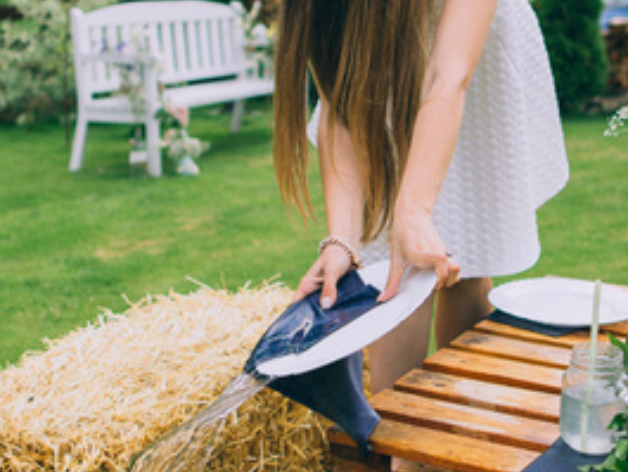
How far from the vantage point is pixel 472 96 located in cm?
235

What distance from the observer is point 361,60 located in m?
2.19

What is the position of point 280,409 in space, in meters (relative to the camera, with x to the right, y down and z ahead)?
(-0.08, 0.49, 2.94)

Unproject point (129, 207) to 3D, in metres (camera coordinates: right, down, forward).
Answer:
(-1.15, -0.20, 6.58)

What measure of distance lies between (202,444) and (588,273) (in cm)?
323

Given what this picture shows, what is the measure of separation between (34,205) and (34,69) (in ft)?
12.7

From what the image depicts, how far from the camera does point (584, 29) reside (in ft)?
33.3

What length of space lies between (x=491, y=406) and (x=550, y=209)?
4199mm

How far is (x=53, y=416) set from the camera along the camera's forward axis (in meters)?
2.56

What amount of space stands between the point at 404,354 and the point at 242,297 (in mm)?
990

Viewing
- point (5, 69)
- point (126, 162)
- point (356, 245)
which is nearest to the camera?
point (356, 245)

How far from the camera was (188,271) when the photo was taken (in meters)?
5.13

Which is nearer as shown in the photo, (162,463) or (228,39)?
(162,463)

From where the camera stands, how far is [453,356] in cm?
242

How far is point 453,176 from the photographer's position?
239 cm

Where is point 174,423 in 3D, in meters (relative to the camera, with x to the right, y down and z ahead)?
(-0.34, 0.46, 2.60)

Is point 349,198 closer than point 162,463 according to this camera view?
No

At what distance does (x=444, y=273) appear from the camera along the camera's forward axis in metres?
1.89

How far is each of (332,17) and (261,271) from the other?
2.86 meters

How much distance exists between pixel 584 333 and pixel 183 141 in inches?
213

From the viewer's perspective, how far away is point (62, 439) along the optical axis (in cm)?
249

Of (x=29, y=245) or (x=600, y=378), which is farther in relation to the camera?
(x=29, y=245)

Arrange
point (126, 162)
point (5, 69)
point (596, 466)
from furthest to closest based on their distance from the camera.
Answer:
point (5, 69)
point (126, 162)
point (596, 466)
